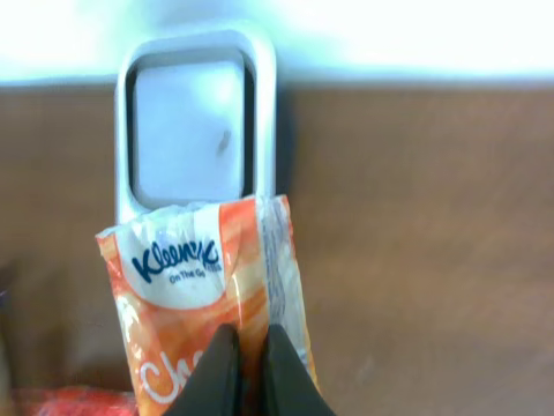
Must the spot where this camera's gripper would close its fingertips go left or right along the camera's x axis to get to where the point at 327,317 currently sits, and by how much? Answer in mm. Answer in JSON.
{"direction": "right", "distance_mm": 37}

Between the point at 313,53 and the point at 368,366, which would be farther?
the point at 313,53

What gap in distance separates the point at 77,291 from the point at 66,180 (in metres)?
0.091

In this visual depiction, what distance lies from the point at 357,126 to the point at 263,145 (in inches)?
3.52

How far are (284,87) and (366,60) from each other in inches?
2.24

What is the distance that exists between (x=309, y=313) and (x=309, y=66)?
0.161 metres

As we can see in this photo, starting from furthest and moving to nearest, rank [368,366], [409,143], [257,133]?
[409,143] → [368,366] → [257,133]

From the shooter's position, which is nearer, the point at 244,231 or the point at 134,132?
the point at 244,231

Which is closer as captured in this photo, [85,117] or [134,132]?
[134,132]

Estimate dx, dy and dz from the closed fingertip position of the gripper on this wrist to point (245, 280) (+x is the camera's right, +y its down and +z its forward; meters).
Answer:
(0.000, -0.017, -0.003)

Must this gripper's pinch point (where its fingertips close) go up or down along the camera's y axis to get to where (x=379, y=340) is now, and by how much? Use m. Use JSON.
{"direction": "down", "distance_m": 0.039}

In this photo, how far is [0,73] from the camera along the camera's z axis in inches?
12.70

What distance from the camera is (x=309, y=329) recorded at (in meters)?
0.223

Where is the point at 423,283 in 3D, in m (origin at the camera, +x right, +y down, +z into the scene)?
(0.081, 0.042, 0.216)

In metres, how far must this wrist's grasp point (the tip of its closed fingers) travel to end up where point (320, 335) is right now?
0.137

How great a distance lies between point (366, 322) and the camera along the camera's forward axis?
0.217 m

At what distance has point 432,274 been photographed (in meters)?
0.216

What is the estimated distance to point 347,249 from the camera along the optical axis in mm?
229

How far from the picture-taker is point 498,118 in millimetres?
228

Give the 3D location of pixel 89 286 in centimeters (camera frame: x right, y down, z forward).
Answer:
(-13.7, 5.7, 26.3)

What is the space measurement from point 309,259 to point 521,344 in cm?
11.6

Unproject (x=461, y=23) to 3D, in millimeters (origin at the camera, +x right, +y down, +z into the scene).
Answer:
(95, -95, 200)

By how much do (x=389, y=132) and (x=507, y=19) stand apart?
0.079 meters

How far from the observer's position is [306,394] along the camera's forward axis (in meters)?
0.061

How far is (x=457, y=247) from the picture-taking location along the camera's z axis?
0.216 metres

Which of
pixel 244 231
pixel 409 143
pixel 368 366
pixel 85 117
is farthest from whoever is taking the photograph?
pixel 85 117

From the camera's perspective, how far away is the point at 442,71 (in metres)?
0.240
